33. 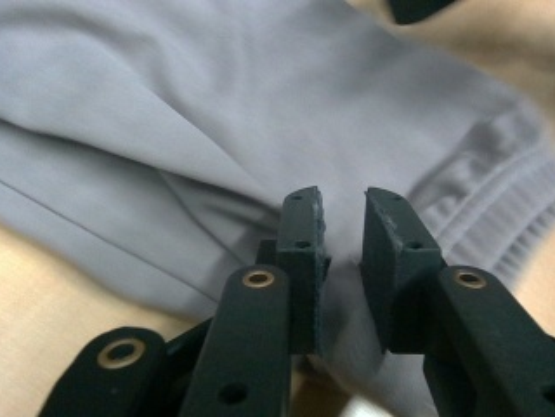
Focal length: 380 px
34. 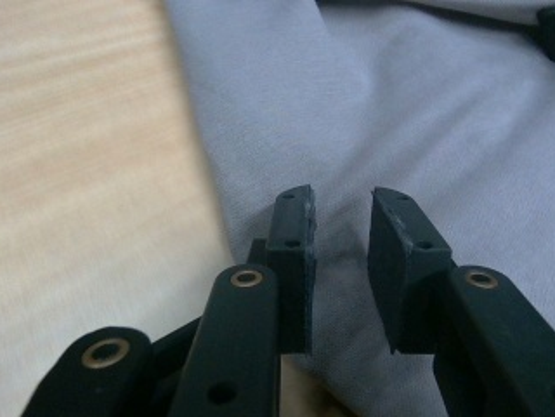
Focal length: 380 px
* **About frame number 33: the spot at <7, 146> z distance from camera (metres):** 0.113
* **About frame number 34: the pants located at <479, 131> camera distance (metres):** 0.129
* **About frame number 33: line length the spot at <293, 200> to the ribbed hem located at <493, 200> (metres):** 0.079
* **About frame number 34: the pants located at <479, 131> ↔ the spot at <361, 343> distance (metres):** 0.090
